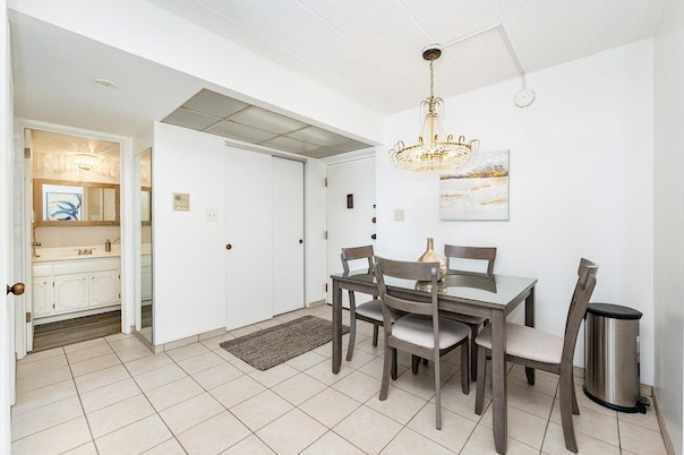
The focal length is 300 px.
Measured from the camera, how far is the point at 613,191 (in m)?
2.24

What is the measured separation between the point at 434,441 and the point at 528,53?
2.78 meters

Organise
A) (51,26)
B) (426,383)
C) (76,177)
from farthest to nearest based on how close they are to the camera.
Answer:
1. (76,177)
2. (426,383)
3. (51,26)

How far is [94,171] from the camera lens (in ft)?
13.9

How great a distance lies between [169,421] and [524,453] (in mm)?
2053

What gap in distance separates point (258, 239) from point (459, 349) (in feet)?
8.40

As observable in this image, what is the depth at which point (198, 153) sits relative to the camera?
3.05 metres

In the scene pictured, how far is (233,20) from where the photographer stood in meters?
1.86

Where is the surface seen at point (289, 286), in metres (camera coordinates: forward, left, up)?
(4.10, 0.74, -0.83)

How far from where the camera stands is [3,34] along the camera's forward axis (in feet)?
3.34

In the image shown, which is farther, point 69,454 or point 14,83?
point 14,83

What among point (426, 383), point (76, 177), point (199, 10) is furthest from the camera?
point (76, 177)

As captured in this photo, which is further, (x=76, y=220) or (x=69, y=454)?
(x=76, y=220)

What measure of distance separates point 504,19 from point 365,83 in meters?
1.17

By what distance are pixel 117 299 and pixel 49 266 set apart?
0.87 metres

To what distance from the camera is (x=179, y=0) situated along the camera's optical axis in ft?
5.52

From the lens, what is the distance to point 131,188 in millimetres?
3260

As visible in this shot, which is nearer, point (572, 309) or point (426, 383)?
point (572, 309)

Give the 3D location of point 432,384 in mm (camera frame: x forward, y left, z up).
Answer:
(2270, -684, -1199)

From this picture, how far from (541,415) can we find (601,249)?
1.31 meters

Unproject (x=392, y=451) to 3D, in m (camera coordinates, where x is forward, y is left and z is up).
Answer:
(1.59, -0.27, -1.20)

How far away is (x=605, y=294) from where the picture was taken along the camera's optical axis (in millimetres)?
2270

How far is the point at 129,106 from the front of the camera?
2.40m
